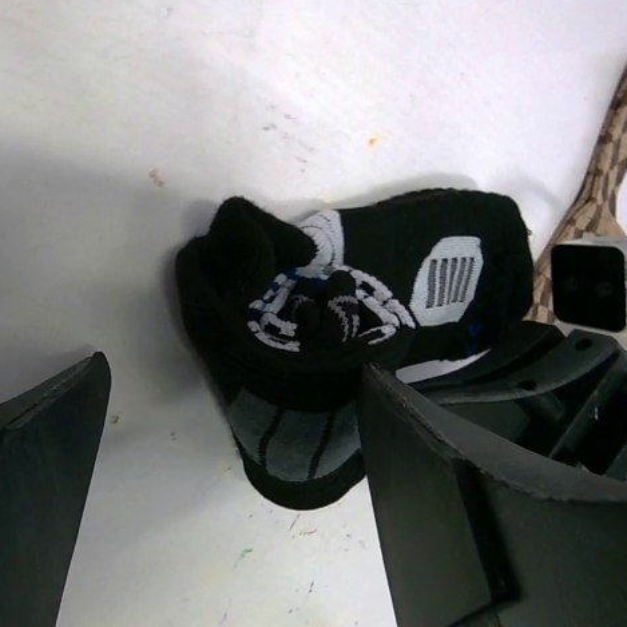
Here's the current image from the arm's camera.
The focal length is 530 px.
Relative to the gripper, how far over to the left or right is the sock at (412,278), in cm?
8 to the right
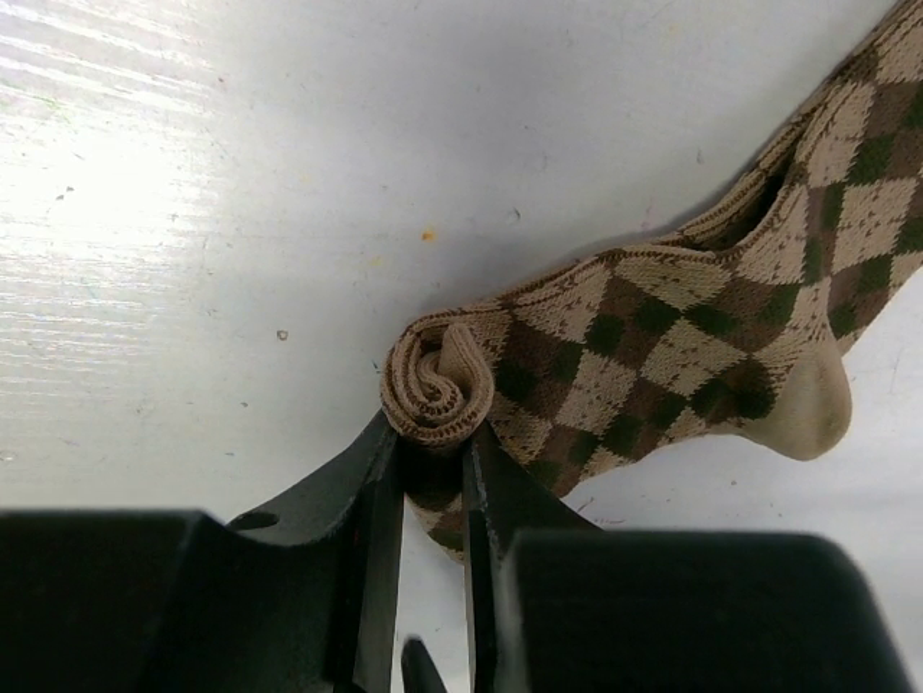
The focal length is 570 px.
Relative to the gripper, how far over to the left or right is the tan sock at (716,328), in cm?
7 to the right
